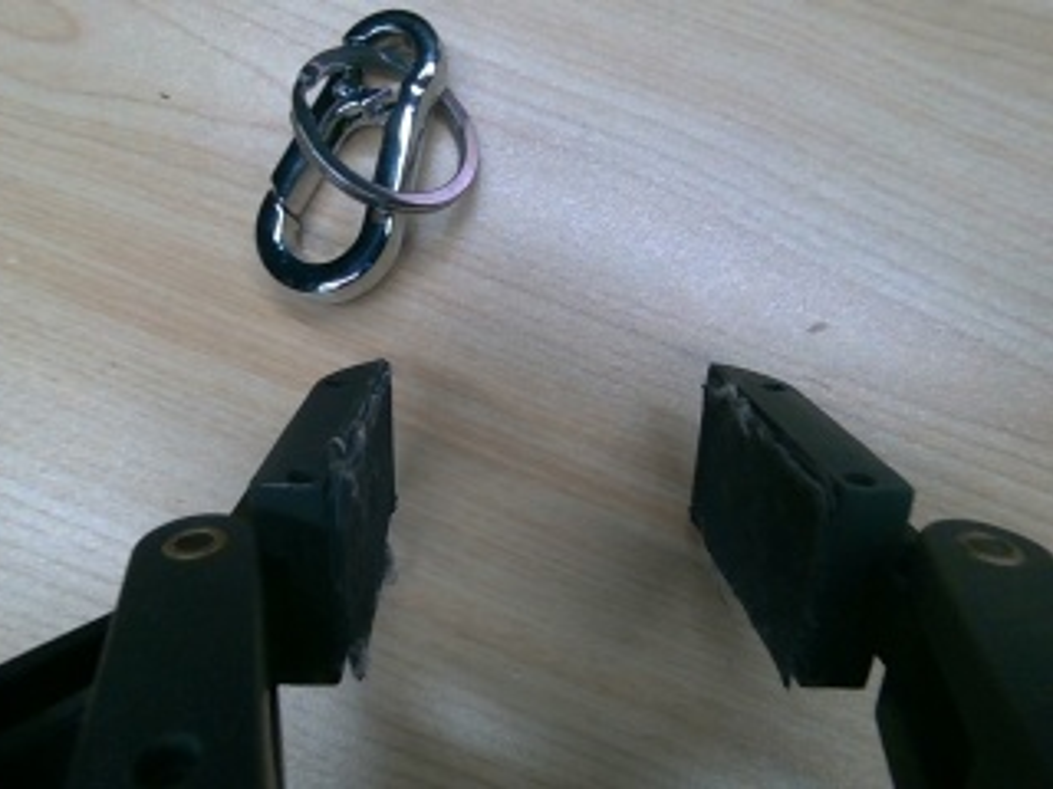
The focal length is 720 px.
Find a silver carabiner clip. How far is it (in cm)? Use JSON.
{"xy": [389, 47], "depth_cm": 11.5}
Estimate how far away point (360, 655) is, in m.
0.075
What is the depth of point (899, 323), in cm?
11.4
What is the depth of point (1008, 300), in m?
0.114
